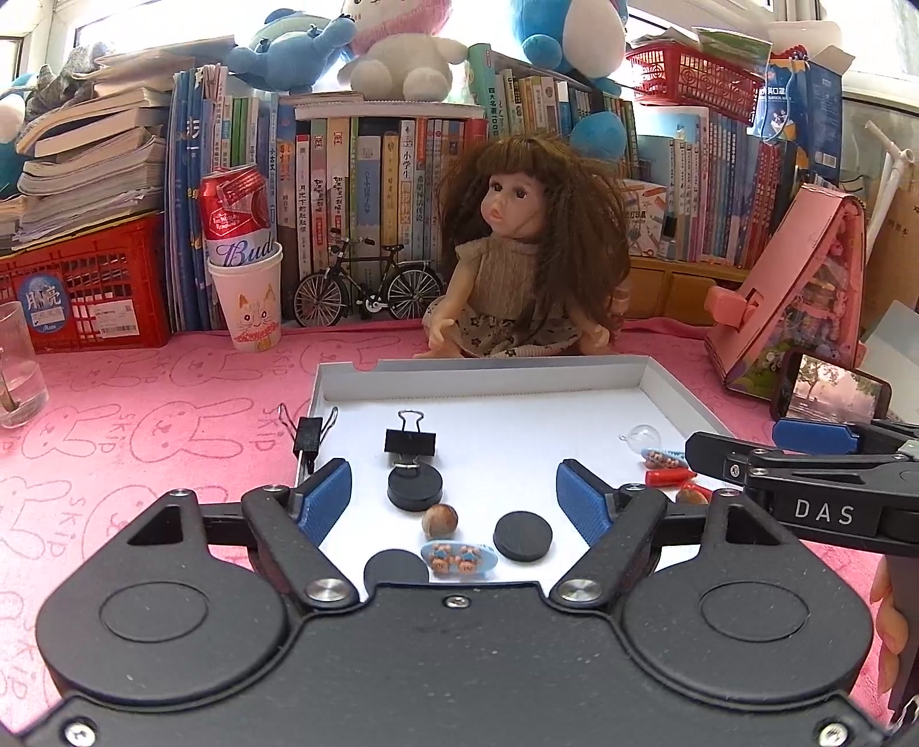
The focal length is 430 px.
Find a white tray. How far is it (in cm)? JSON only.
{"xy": [505, 421], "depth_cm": 33.4}
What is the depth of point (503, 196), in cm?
36.9
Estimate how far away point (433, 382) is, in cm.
34.9
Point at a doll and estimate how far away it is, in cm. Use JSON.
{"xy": [534, 226], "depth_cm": 37.7}
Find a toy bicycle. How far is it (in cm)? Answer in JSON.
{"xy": [409, 286], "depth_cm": 47.7}
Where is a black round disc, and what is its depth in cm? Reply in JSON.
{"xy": [521, 532], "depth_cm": 22.7}
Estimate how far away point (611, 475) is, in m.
0.29
